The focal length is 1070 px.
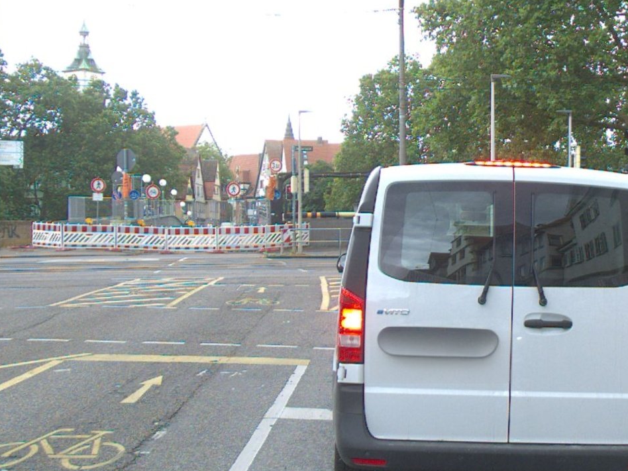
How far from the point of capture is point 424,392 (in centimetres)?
541

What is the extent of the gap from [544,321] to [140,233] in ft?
140

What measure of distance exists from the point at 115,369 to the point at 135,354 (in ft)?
4.34

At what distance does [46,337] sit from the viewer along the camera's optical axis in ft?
46.2

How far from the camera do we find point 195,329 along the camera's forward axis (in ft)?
49.9

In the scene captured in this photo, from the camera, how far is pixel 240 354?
41.7 ft

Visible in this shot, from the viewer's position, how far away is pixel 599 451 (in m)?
5.31

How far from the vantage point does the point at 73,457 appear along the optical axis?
290 inches

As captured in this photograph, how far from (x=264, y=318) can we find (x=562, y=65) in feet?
91.3

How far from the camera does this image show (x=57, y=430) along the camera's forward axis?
8.33 m

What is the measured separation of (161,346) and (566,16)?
3536cm

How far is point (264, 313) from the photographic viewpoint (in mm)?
17788

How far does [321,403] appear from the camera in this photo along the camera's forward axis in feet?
31.2

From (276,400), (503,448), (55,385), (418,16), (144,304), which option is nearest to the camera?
(503,448)

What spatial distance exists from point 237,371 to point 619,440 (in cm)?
648

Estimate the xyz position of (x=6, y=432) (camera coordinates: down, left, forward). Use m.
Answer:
(1.38, 2.23, 8.18)

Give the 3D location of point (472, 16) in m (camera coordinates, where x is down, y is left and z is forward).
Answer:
(-8.59, -6.51, 43.70)

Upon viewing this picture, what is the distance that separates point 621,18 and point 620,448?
41748 millimetres

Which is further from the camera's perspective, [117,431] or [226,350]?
[226,350]

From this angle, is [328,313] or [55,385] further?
[328,313]

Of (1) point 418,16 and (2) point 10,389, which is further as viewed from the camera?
(1) point 418,16

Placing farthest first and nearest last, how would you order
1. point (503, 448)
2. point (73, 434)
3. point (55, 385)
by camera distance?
point (55, 385), point (73, 434), point (503, 448)

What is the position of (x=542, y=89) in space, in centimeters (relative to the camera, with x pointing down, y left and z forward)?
(-540, -882, 4069)
